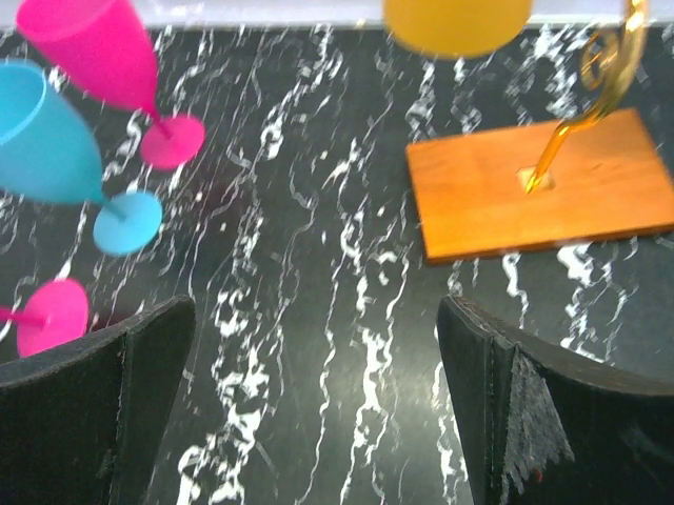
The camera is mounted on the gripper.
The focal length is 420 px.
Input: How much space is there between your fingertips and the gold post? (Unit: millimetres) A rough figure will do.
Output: Around 219mm, I'd say.
